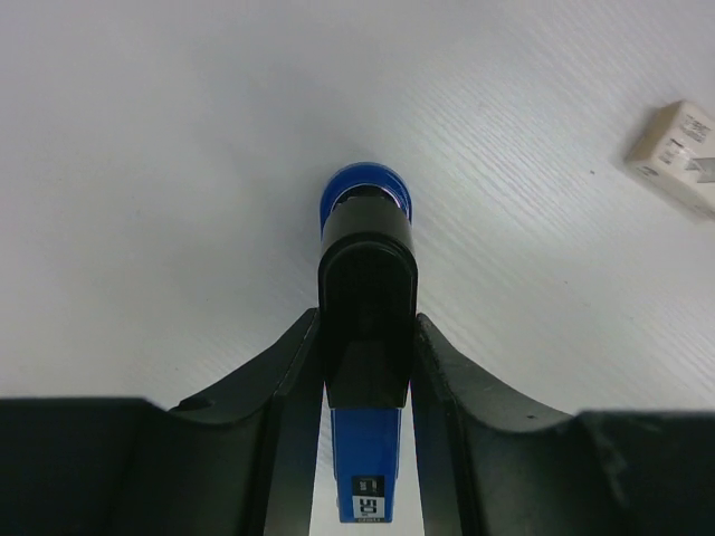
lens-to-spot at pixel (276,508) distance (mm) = 77
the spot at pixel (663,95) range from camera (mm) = 198
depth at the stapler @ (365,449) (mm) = 158
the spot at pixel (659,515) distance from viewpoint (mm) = 29
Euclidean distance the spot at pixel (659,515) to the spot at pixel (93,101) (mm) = 223
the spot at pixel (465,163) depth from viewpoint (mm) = 198
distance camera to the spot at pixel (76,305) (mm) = 198
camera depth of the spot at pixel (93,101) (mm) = 184
